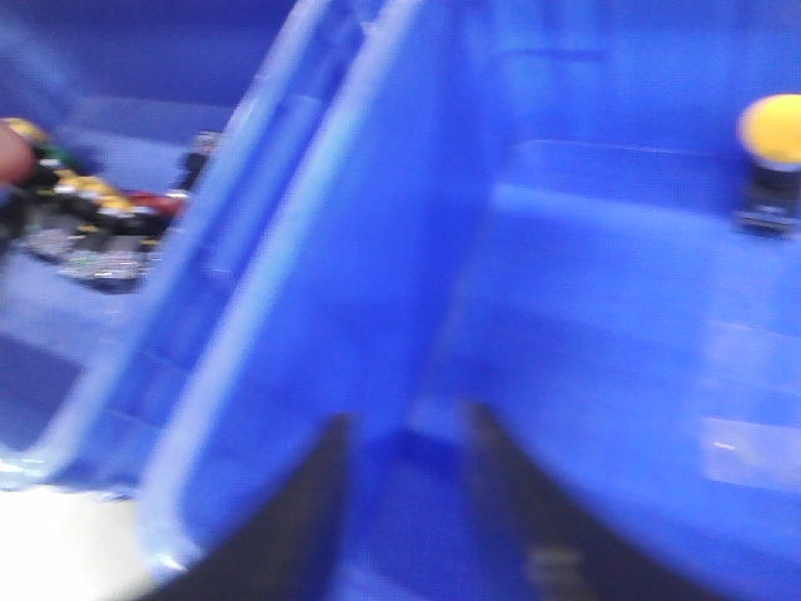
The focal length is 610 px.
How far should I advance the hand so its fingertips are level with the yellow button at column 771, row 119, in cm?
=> Still 20.2 cm.
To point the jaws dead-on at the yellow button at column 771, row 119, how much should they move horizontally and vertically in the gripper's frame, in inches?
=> Move 6.7 in right and 1.6 in up.
